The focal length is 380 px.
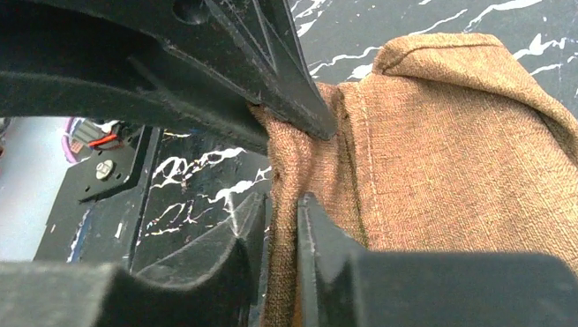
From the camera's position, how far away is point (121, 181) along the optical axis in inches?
12.58

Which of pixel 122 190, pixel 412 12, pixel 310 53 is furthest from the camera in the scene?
pixel 122 190

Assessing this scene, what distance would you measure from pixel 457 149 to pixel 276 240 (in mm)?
91

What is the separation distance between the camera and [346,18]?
28.7 cm

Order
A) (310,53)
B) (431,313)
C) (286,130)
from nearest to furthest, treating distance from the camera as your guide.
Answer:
(431,313) → (286,130) → (310,53)

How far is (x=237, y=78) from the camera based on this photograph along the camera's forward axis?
11.9 centimetres

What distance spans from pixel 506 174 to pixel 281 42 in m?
0.104

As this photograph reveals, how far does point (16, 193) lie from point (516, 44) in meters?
0.495

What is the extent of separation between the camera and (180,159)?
11.88 inches

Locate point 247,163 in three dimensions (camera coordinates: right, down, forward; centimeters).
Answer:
(-2.8, 0.0, 26.0)

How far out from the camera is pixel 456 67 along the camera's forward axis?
0.163 meters

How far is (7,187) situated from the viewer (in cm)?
45.3

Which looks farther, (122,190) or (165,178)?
(122,190)

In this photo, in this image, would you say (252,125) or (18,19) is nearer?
(18,19)

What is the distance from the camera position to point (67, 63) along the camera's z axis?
103 mm

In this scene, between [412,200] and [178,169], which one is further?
[178,169]

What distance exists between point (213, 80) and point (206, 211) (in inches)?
5.23

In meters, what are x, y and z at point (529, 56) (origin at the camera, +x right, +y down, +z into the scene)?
(0.124, -0.055, 0.192)

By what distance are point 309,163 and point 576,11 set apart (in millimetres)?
166

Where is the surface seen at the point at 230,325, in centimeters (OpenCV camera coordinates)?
(-1.4, 3.8, 9.1)

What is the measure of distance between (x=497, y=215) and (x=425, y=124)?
0.052 metres

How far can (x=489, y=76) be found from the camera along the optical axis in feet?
0.523

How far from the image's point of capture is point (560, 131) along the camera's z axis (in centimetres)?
15.1
